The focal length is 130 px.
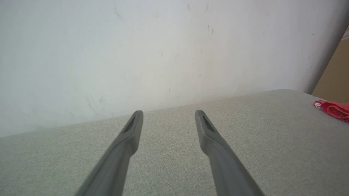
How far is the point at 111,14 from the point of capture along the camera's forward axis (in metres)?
0.338

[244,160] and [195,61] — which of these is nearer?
[244,160]

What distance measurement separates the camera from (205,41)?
464 millimetres

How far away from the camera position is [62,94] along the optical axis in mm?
377

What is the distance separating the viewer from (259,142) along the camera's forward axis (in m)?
0.236

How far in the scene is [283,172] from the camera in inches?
7.24

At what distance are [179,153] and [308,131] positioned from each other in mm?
274

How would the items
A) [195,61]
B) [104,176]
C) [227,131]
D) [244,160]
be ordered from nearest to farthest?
1. [104,176]
2. [244,160]
3. [227,131]
4. [195,61]

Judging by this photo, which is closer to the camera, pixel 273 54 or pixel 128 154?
pixel 128 154

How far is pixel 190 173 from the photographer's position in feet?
0.612

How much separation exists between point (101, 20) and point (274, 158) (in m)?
0.463

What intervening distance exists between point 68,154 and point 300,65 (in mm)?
1085

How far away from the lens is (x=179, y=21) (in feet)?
1.325

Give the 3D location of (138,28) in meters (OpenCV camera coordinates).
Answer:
(-0.097, -0.182, 0.373)

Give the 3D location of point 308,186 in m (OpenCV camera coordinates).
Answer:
(0.179, 0.123, 0.165)

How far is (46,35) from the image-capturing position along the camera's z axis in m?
0.309

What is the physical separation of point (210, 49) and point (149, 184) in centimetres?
45.0
